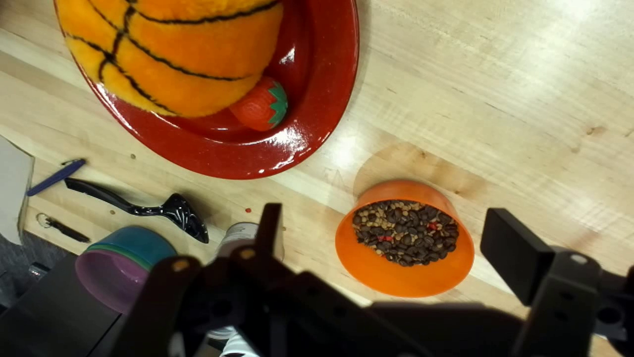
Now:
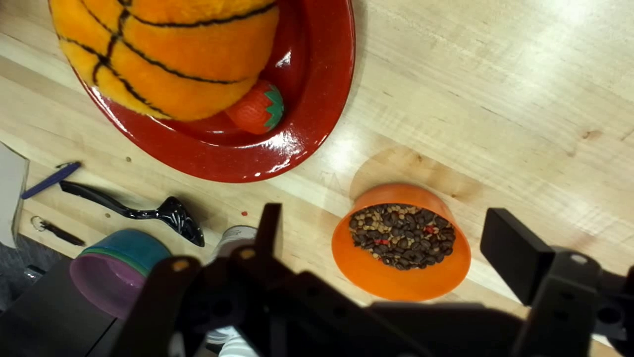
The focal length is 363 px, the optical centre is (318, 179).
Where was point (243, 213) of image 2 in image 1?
[247, 210]
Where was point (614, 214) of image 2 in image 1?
[618, 211]
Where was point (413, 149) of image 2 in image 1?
[416, 146]
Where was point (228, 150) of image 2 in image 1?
[232, 147]
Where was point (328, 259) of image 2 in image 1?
[331, 255]
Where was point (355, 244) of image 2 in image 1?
[359, 241]
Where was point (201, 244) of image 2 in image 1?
[205, 240]
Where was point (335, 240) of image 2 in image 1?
[338, 236]
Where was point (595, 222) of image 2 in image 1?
[599, 218]
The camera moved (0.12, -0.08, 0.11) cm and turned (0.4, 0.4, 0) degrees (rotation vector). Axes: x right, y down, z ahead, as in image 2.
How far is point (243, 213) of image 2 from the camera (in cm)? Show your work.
Same point in image 1: (247, 210)
Lens distortion: small
Corrected for the turn = (247, 210) rotated by (-0.4, -0.4, 0) degrees = (244, 213)
Shift in x = 244 - 243 = 1 px, too small to triangulate
Depth by eye ~ 39.5 cm
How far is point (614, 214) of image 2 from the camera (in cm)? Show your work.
Same point in image 1: (618, 211)
Lens distortion: small
Corrected for the turn = (618, 211) rotated by (-0.4, -0.4, 0) degrees = (614, 213)
Shift in y = 213 - 214 = -1 px, too small to triangulate
Depth by eye ~ 29.9 cm
